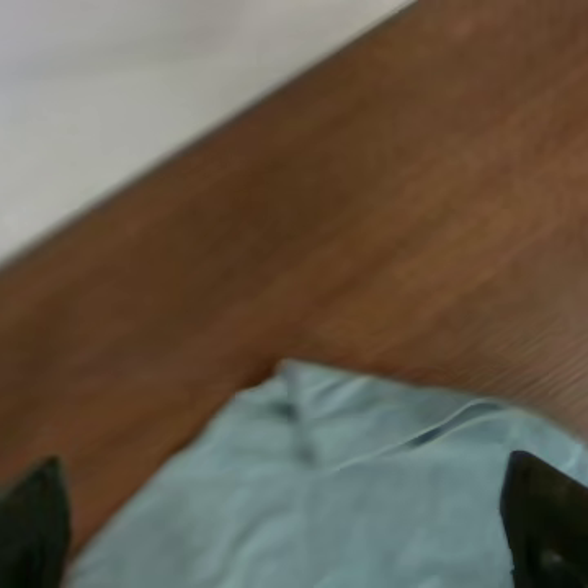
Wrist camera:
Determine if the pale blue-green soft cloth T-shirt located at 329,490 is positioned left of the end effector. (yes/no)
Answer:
no
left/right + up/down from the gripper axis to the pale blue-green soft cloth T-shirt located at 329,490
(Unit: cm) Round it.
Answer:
To center the pale blue-green soft cloth T-shirt located at 329,490 on the tool axis, the gripper moves 2 cm to the right and 11 cm down.
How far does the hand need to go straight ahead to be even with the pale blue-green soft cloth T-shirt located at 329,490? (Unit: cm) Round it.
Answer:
The pale blue-green soft cloth T-shirt located at 329,490: 10 cm.
